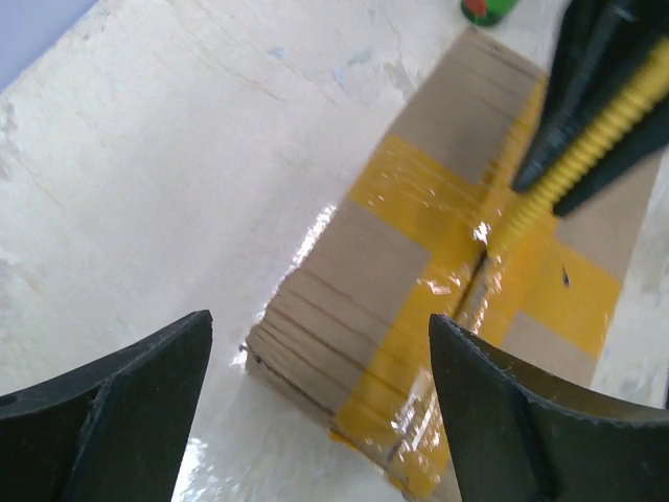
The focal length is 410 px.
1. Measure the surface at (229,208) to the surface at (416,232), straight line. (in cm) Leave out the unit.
22.5
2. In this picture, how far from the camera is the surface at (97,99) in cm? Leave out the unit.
38.4
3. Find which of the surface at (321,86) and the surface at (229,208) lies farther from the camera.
surface at (321,86)
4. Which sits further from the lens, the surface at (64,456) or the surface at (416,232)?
surface at (416,232)
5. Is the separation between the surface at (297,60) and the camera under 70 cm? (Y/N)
Y
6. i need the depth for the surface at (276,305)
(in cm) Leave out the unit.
18.1
